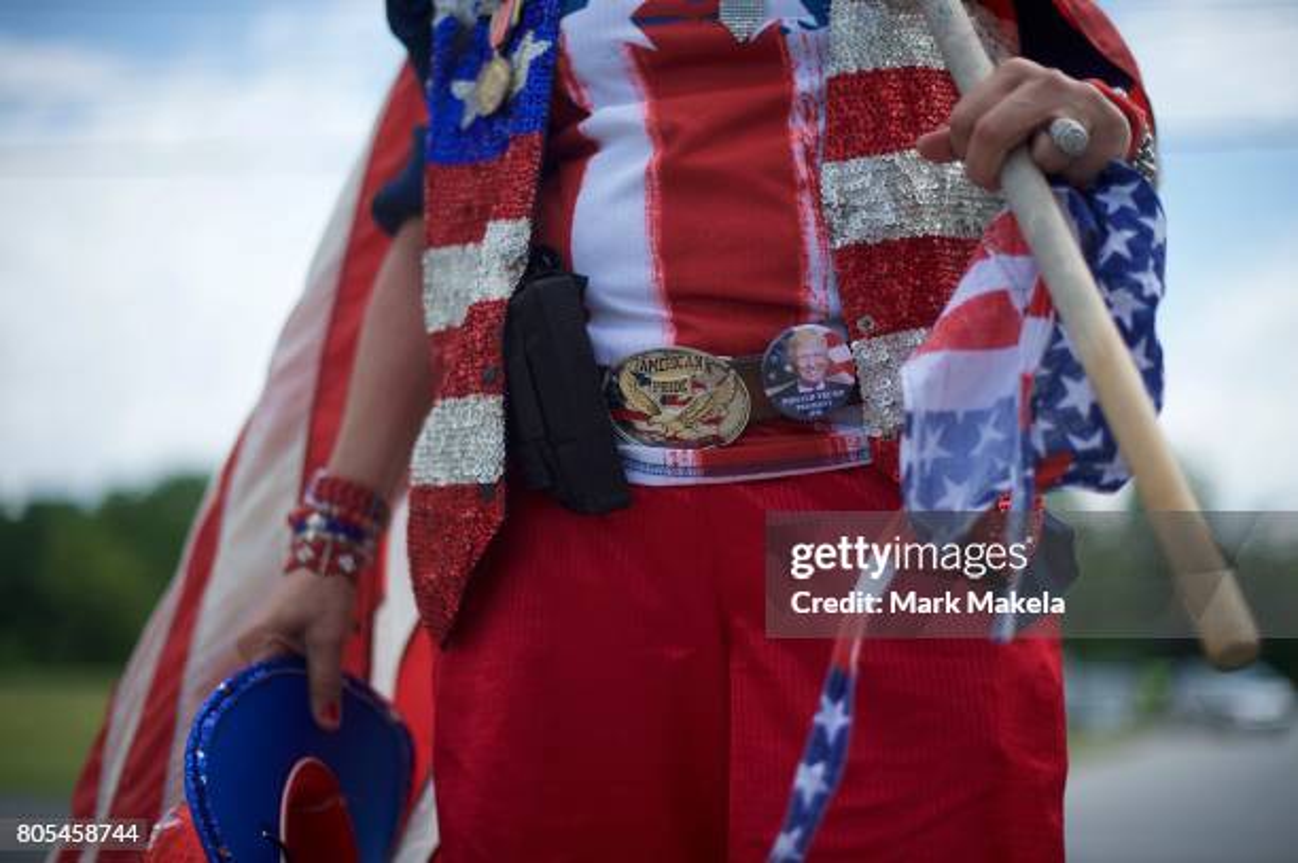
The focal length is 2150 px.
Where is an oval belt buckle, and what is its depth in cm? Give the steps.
Location: (677, 399)
Opposite edges: (605, 391), (749, 408)
Apparent size = sqrt((749 - 605)^2 + (408 - 391)^2) = 145 px
Physical size: about 8.9 cm
Depth = focal length * physical size / apparent size = 2150 * 8.9 / 145 = 132.0 cm
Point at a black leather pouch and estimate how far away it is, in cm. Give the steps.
Location: (558, 393)
Opposite edges: (533, 251), (582, 512)
Apparent size = sqrt((582 - 533)^2 + (512 - 251)^2) = 266 px
Physical size: about 16.5 cm
Depth = focal length * physical size / apparent size = 2150 * 16.5 / 266 = 133.4 cm
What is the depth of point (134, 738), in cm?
182.5
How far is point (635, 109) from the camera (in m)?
1.349
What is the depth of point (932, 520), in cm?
114.9
